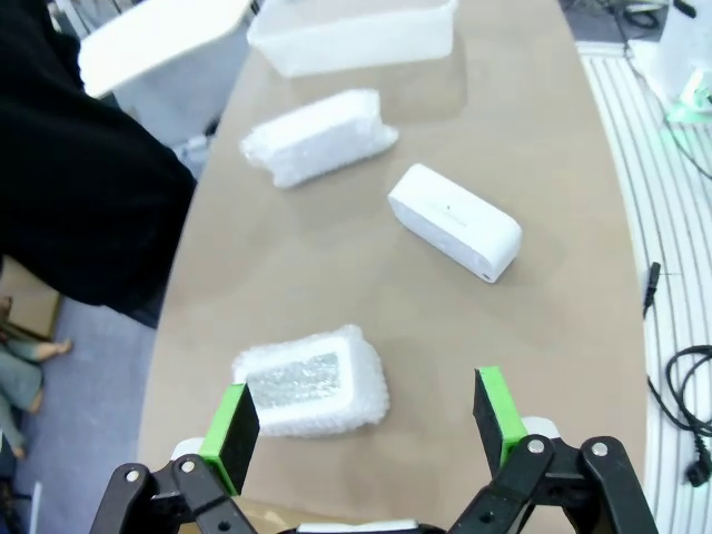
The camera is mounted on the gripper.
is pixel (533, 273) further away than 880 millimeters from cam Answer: No
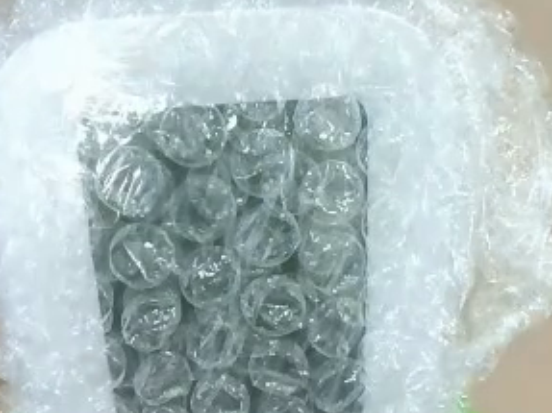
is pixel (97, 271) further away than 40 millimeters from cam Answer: Yes
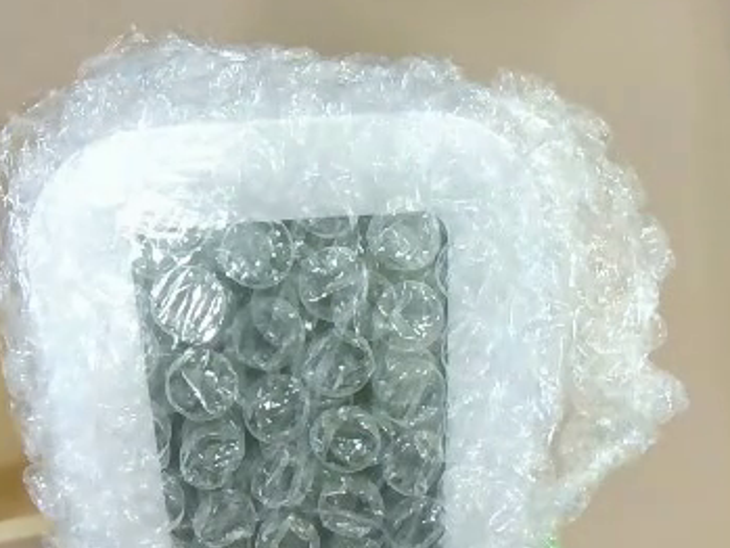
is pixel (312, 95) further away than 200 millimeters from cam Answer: No
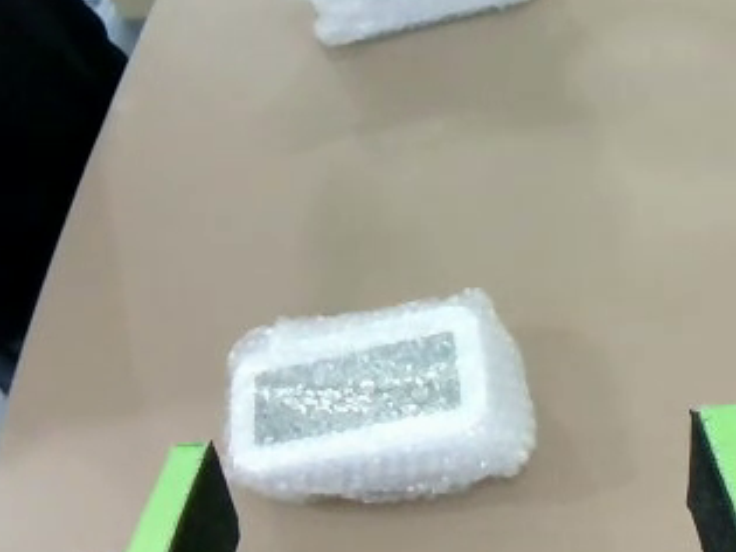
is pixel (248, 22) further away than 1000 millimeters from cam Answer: No
